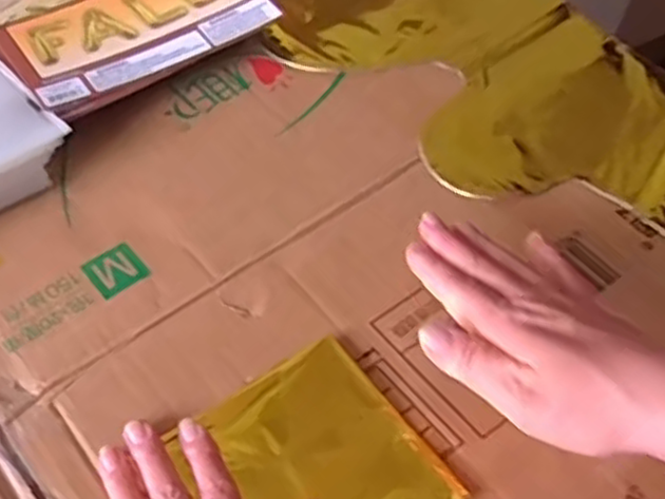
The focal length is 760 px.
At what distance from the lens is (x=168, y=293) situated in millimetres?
450

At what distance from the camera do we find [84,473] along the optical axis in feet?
1.242

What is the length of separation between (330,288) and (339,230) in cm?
4.4

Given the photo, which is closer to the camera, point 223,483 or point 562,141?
point 223,483

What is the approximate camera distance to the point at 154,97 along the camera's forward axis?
0.564 metres

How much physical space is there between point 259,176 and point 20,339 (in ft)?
0.616

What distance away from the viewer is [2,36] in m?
0.559

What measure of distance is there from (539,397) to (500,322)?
1.66 inches

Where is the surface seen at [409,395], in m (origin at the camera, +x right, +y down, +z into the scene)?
(0.042, 0.081, 0.421)

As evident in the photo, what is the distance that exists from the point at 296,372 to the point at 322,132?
19.6cm

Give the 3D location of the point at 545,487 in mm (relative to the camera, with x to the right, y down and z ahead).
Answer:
(110, 125, 399)

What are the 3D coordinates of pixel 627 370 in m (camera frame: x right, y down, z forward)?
(0.124, 0.052, 0.336)

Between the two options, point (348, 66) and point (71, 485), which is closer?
point (71, 485)

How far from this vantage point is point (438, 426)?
411mm

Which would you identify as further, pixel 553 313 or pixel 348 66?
pixel 348 66

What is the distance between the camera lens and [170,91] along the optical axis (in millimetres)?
568

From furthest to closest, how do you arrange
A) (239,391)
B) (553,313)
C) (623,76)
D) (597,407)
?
(623,76)
(239,391)
(553,313)
(597,407)

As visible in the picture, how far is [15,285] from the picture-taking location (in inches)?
17.67

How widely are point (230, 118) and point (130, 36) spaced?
0.337 feet

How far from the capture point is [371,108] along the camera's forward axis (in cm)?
55.8

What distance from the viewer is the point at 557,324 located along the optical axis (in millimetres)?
363

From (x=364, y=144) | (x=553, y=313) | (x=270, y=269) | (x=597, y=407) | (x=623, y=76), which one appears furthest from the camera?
(x=623, y=76)

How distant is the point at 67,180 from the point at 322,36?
0.750 ft
